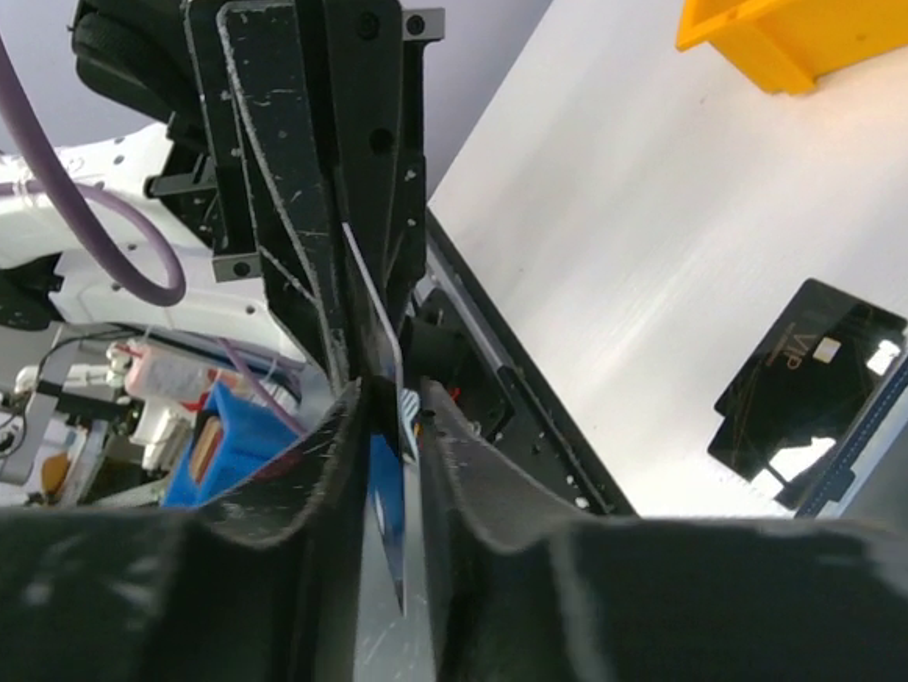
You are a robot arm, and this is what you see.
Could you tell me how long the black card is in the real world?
about 10.2 centimeters
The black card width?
about 5.7 centimeters
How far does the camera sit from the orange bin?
about 30.1 centimeters
